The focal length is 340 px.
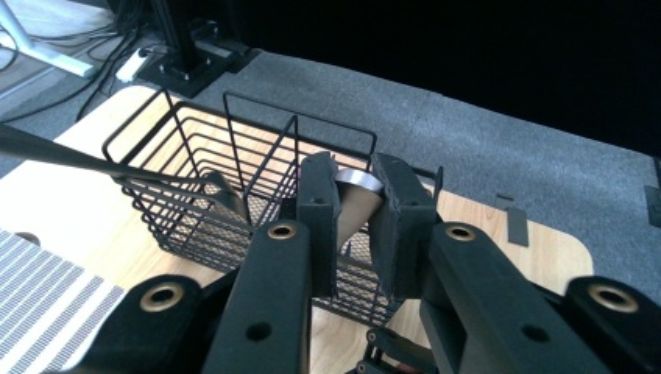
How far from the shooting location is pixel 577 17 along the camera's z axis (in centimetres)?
90.7

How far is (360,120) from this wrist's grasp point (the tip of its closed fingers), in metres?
1.33

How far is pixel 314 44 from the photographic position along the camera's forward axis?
1341 millimetres

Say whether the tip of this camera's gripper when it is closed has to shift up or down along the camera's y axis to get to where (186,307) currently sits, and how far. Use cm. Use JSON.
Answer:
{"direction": "down", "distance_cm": 1.8}

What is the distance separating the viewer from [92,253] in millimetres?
313

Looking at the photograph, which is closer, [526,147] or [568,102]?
[568,102]

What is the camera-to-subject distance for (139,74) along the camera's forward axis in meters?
1.46

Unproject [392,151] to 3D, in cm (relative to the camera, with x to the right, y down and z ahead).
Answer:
(23.7, -13.6, 130.7)

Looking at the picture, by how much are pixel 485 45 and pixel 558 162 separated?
0.59m

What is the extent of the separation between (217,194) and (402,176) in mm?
199

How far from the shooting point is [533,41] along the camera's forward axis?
3.254ft

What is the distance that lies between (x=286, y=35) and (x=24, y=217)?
122.5cm

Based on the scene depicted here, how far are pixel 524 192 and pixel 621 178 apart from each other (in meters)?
0.42

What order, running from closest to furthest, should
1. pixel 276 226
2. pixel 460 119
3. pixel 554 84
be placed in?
pixel 276 226 < pixel 554 84 < pixel 460 119

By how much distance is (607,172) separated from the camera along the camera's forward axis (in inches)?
50.99

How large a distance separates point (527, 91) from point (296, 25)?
86.3cm

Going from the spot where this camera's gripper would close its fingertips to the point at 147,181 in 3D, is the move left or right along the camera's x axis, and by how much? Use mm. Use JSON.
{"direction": "left", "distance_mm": 133}

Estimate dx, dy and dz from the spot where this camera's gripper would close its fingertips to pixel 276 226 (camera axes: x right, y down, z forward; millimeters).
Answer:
(-22, 7, -34)

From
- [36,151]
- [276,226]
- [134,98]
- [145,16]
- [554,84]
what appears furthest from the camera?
[145,16]

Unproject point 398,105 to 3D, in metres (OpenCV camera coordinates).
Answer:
(0.295, -0.358, 1.476)

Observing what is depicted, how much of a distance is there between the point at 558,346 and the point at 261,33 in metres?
1.55

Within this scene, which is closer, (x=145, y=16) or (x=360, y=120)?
(x=360, y=120)

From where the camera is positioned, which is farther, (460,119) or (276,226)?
(460,119)

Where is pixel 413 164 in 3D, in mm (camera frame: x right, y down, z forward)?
(313, -86, 1274)

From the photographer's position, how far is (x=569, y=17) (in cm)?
91.4

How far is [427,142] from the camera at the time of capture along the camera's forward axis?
1345 mm

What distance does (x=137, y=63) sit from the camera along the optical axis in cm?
148.8
